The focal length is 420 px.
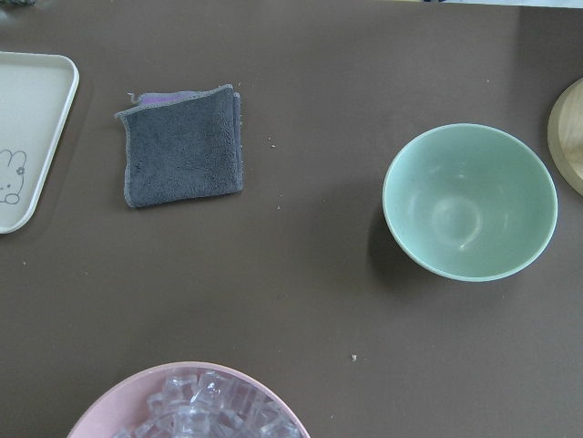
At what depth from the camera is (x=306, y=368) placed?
14.77 inches

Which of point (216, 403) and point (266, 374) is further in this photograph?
point (266, 374)

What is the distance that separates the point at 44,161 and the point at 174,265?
0.667 ft

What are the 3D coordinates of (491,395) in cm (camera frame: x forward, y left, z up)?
(34.8, -16.5, -14.7)

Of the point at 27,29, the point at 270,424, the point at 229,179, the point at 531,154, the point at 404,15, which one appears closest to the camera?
the point at 270,424

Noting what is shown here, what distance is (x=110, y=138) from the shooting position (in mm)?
473

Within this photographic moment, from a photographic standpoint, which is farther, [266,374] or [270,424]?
[266,374]

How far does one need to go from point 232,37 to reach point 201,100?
9.2cm

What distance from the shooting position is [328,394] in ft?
1.203

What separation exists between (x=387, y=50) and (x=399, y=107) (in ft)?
0.231

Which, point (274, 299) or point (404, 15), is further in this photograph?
point (404, 15)

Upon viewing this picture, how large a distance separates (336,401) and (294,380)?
40mm

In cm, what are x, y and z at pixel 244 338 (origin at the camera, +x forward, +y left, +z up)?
(39.0, 4.4, -11.2)

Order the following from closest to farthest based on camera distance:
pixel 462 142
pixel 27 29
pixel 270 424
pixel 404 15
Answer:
pixel 270 424, pixel 462 142, pixel 404 15, pixel 27 29

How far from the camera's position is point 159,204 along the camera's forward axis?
1.449ft

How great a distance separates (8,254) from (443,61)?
19.89 inches

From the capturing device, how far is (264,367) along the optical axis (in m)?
0.381

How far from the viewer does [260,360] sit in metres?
0.383

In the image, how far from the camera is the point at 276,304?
395 millimetres

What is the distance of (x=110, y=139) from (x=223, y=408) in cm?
32.0

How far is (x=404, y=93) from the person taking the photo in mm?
439

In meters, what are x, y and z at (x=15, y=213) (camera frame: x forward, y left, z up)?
(0.461, 0.305, 0.005)

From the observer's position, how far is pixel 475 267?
0.347 meters
